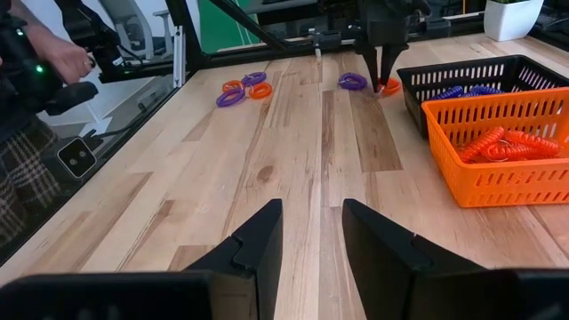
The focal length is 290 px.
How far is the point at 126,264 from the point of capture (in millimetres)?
263

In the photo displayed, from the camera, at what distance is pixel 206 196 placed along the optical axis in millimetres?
324

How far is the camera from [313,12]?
1.01 meters

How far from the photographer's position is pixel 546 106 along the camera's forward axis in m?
0.28

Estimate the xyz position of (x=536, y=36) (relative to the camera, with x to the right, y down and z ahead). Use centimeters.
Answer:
(47.3, -23.9, 54.6)

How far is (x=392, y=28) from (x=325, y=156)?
0.18 metres

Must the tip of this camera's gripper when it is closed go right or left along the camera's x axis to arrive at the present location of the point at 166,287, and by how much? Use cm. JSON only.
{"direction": "left", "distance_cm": 2.5}

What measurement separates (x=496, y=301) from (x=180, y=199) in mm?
324

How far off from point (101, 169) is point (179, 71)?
327 millimetres

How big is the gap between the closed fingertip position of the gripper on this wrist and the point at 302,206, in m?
0.18

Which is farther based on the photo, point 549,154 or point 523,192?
point 549,154

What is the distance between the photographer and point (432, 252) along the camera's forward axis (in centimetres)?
6.5

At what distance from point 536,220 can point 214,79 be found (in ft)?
1.96

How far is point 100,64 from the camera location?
29.27 inches

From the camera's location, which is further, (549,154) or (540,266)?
(549,154)

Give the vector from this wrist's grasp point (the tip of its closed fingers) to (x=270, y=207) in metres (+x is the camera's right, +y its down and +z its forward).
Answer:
(-0.016, -0.003, -0.011)

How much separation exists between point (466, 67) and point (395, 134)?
131 millimetres

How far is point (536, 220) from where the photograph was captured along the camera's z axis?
0.756 feet

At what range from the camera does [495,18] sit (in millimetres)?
547

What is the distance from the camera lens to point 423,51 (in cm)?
58.2

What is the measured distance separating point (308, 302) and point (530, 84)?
0.36 meters

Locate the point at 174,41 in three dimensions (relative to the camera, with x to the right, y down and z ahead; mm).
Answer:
(-261, -277, 664)

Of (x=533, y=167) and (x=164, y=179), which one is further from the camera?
(x=164, y=179)

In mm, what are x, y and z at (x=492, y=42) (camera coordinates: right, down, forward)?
(399, -233, 560)

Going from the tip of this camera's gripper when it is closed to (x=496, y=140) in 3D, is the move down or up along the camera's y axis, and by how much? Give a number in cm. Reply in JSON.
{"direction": "up", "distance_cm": 3.7}

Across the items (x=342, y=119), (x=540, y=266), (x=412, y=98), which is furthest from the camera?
(x=342, y=119)

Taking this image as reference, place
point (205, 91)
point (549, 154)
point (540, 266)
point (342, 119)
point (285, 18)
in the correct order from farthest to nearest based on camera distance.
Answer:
point (285, 18) > point (205, 91) > point (342, 119) > point (549, 154) > point (540, 266)
